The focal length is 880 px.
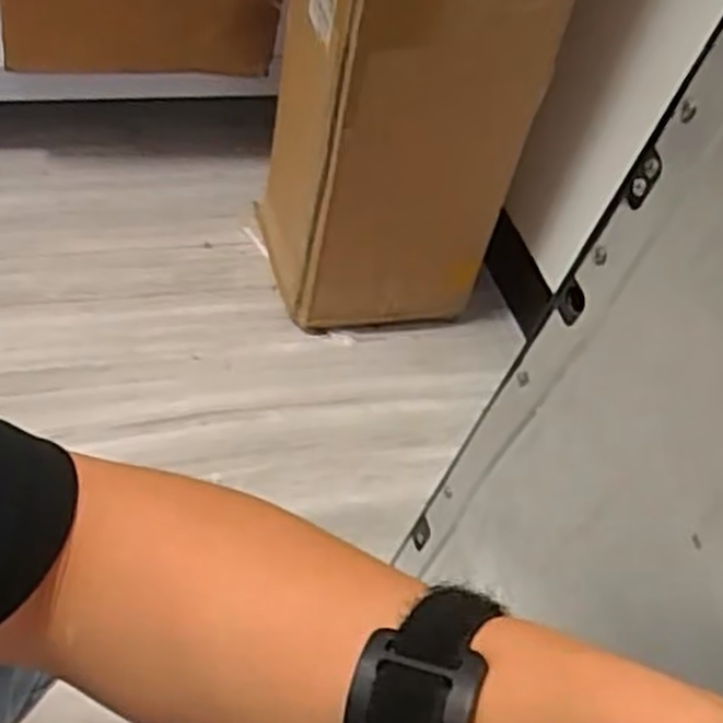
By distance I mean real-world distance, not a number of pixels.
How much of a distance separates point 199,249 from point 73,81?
0.24m

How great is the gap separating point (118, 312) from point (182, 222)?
0.507 feet

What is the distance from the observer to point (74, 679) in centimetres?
29.6

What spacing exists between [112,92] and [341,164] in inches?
14.22

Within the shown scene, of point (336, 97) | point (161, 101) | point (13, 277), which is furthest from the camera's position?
point (161, 101)

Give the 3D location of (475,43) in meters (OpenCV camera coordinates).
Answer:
(0.090, -0.263, 0.734)

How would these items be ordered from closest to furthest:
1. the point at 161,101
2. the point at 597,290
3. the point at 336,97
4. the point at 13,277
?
1. the point at 597,290
2. the point at 336,97
3. the point at 13,277
4. the point at 161,101

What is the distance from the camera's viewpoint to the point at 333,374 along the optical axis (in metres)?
0.95

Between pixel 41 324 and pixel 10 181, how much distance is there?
222 millimetres

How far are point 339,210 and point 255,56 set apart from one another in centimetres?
24.8

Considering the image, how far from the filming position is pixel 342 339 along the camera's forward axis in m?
0.99

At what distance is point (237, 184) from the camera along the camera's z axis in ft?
3.60

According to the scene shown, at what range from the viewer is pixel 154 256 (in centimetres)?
98.7

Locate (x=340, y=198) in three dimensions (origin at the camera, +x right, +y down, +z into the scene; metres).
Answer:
(-0.024, -0.158, 0.845)

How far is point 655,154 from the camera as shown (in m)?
0.35

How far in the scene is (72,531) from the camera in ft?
0.95

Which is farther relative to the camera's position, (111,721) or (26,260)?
(26,260)

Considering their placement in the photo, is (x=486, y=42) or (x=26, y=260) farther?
(x=26, y=260)

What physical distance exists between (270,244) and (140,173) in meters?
0.19

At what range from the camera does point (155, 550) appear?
0.28 meters

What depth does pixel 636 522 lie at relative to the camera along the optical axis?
1.261 ft

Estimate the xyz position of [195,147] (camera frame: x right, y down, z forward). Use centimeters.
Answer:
(-21.7, -27.7, 110.3)

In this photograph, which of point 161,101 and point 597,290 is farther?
point 161,101
